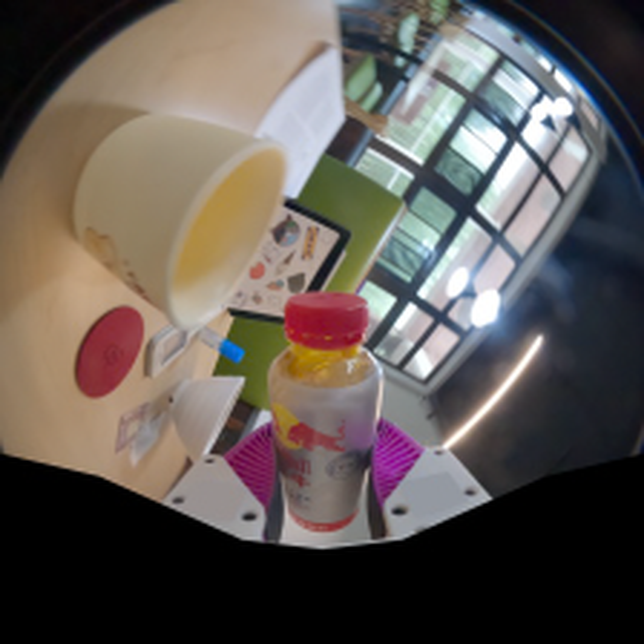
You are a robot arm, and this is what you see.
(1) Need depth of the small white cup seen at x=208, y=412 from the camera. I need it in centimeters. No need to be exact. Leave out the unit.
Solution: 33
(2) Between the large white bucket-like cup seen at x=179, y=202 and the small white cup seen at x=208, y=412, what's the distance in centimeters? No need to be exact. Leave out the unit.
Solution: 35
(3) So how far away from us is the red cap seen at x=332, y=314 in this picture in centimeters? No need to be exact. Leave out the unit.
Solution: 8
(4) Quick one: depth of the red round lid seen at x=110, y=355 in centimeters? No need to be exact. Leave out the unit.
Solution: 14
